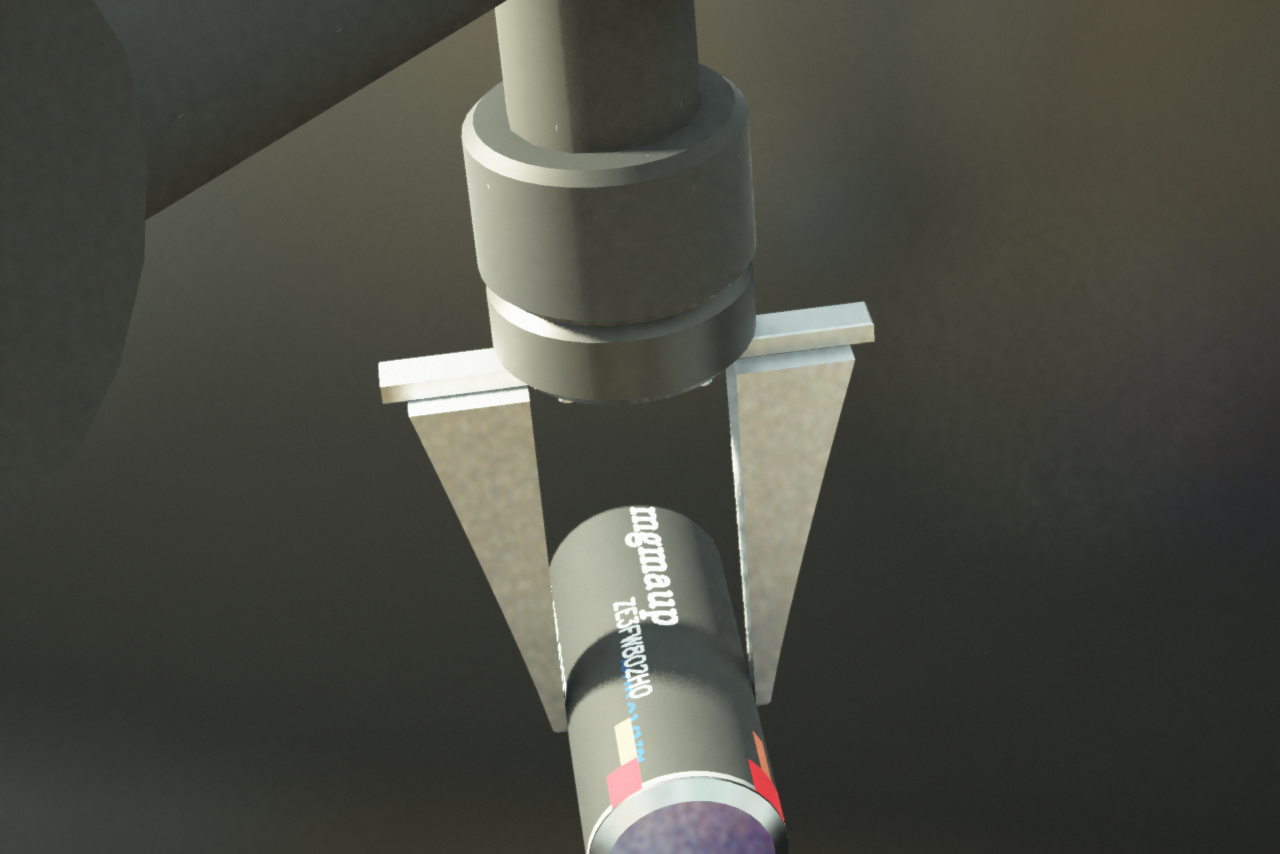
What is the direct line distance between the can at (659, 692) and the surface at (485, 186)? Tell me briefly. Best guess: 15.5cm.
Find the distance between the can at (659, 692) and the camera. Tell me briefly. Close to 71.9cm.
How far does the camera sit from the surface at (262, 165)? Tell me briefly. Maybe 94.6cm.
Estimate how far from the lens the surface at (485, 186) is. Tell me briefly. The depth is 64.3cm.
distance camera the surface at (773, 838)
Tell me briefly. 69.8cm, roughly.
How far from the surface at (1097, 665) is the surface at (773, 838)? Tell me briefly. Looks like 29.4cm.
Does the camera see the surface at (659, 439) from a shorter distance than the surface at (457, 2)? Return a boolean. false
At what distance from the camera does the surface at (1097, 665) appear? Tell me briefly. 96.1cm.
